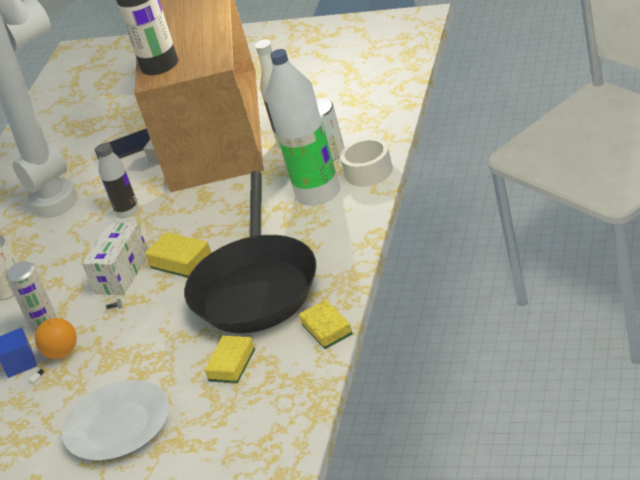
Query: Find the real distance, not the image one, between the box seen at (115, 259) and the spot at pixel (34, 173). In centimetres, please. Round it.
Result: 34 centimetres
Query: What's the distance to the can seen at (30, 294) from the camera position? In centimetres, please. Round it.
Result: I'd estimate 266 centimetres.
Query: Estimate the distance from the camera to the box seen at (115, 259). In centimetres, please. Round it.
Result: The depth is 272 centimetres.
